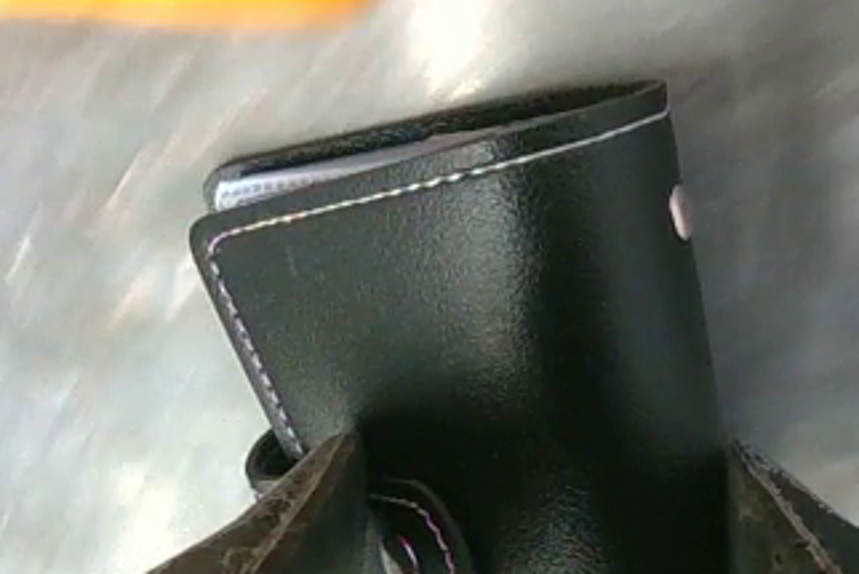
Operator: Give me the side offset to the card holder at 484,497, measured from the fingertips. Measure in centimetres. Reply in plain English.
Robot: To be in line with the card holder at 484,497, the fingertips should slide 0.8 centimetres to the left.
